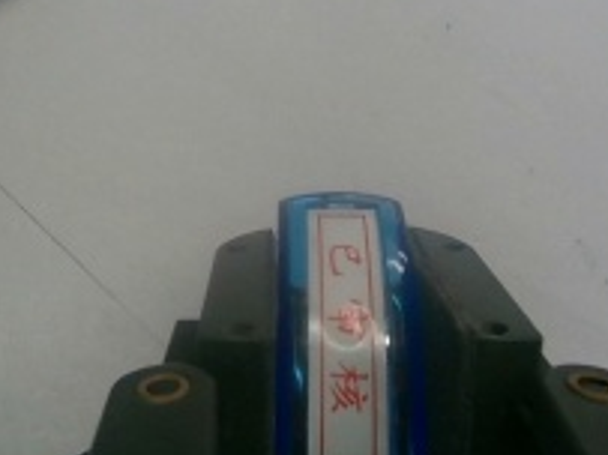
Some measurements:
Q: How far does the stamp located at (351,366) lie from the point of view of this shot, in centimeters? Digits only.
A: 7.9
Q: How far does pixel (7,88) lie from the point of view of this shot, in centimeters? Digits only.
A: 17.1
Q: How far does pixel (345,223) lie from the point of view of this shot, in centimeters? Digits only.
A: 8.8
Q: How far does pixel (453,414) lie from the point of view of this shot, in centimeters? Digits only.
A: 7.7
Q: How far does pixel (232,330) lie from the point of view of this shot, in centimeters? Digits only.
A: 7.5
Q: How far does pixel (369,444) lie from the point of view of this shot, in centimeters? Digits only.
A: 7.7
